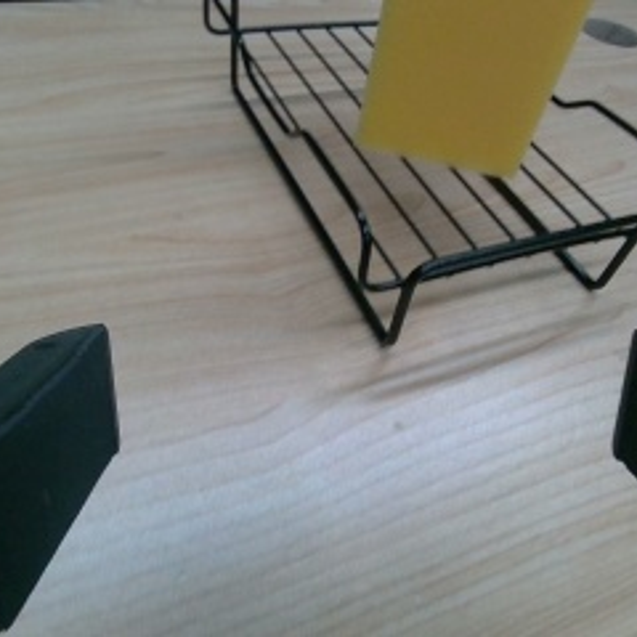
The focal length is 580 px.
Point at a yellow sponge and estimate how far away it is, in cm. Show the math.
Location: (471, 54)
Edges: (376, 55), (550, 89)
Size in pixels = sqrt((550 - 376)^2 + (89 - 55)^2) = 177 px
Actual size: about 6.6 cm
Depth = focal length * actual size / size in pixels = 580 * 6.6 / 177 = 21.6 cm
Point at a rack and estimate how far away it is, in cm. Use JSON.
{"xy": [441, 221], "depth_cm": 27.9}
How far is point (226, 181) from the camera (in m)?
0.28
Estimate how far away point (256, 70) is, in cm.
35.0
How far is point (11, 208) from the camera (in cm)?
24.7
